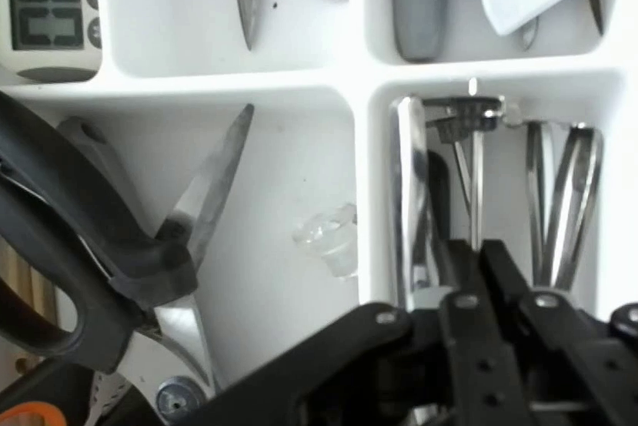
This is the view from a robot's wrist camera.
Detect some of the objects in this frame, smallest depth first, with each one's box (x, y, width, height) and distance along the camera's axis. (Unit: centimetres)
metal knife blade: [155, 104, 100, 166]; 22.2 cm
clear plastic piece: [292, 203, 65, 77]; 22.3 cm

